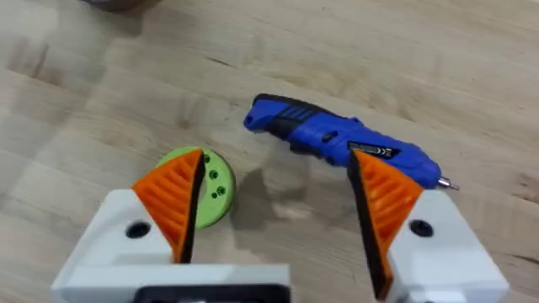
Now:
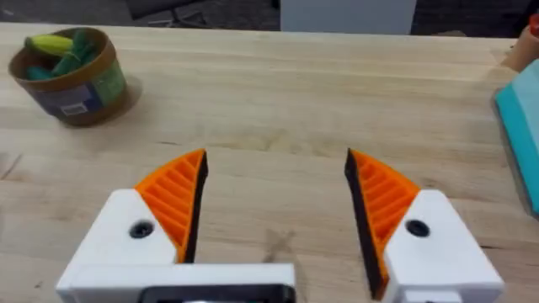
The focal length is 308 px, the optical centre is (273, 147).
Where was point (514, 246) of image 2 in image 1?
out of view
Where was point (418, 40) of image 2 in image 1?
out of view
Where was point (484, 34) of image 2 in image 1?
out of view
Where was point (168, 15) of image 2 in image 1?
out of view
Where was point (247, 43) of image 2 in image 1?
out of view
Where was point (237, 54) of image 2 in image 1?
out of view
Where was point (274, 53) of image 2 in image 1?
out of view
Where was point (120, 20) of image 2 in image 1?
out of view
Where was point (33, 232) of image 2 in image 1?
out of view
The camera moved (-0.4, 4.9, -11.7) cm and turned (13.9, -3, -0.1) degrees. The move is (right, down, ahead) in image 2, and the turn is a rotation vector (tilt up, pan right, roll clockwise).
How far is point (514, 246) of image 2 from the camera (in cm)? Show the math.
Match in image 1: out of view, so can't triangulate
Depth by eye ≈ 27.1 cm
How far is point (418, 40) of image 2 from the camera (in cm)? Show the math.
Match in image 1: out of view, so can't triangulate
Depth by eye ≈ 43.9 cm
